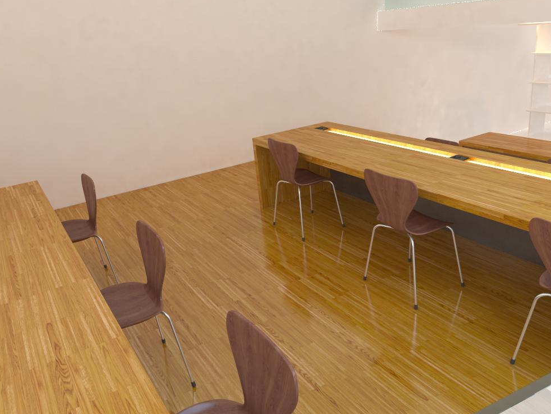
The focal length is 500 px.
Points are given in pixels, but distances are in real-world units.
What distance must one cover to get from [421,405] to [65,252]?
1654mm

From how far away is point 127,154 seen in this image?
502cm

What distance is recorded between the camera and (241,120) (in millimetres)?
5564

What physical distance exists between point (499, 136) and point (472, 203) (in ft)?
12.3

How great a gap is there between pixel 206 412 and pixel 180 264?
1.94 m

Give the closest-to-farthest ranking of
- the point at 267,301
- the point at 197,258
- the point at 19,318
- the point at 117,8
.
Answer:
the point at 19,318 < the point at 267,301 < the point at 197,258 < the point at 117,8

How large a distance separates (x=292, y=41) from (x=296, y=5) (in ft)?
1.26

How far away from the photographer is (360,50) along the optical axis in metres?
6.16

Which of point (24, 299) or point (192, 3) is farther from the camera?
point (192, 3)

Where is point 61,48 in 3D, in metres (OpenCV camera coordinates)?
(-1.91, -1.41, 4.47)

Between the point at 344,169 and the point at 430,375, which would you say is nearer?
the point at 430,375

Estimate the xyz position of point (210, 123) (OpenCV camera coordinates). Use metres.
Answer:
(-0.70, -0.89, 5.39)

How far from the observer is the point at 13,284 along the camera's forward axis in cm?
198

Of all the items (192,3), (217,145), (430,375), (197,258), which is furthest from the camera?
(217,145)

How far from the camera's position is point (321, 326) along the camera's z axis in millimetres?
2558

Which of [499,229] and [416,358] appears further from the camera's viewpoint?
[499,229]

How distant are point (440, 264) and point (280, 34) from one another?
350 cm

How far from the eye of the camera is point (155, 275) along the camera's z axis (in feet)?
7.10

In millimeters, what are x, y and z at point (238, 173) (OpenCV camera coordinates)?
(-391, -354, 5329)

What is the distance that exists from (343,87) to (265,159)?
96.7 inches

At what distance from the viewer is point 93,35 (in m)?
4.58

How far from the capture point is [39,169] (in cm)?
463

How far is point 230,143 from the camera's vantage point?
5570 millimetres
